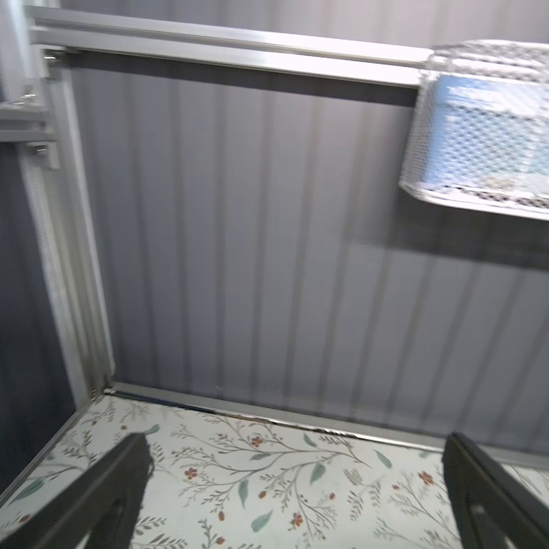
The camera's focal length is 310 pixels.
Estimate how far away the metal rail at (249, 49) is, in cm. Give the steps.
Real size ≈ 41.0 cm
Edges: (34, 25), (418, 68)
Size in pixels = √((418 − 34)² + (68 − 25)²) = 386 px
Distance from the camera = focal length × real size ÷ size in pixels = 310 × 41.0 ÷ 386 = 32.9 cm
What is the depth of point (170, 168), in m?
0.39
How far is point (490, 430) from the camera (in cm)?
48.7
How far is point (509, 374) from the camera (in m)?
0.45
